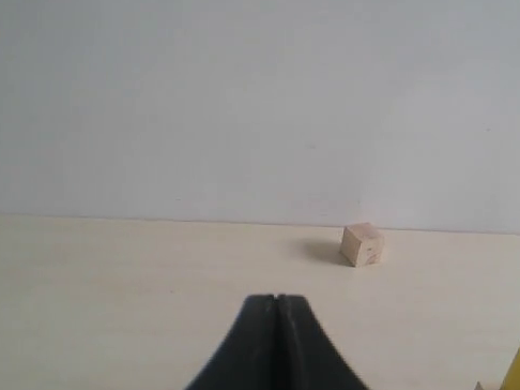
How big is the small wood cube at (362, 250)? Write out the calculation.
Real size ≈ 5.5 cm
Endpoints: (362, 223), (362, 265)
Apparent size = 265 - 223 = 42 px
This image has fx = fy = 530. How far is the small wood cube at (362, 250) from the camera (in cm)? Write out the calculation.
Distance = focal length * real size / apparent size = 530 * 5.5 / 42 = 69.4 cm
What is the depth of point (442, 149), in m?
0.72
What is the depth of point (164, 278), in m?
0.62
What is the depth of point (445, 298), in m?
0.65
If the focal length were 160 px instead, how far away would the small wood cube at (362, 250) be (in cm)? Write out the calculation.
Distance = focal length * real size / apparent size = 160 * 5.5 / 42 = 21.0 cm
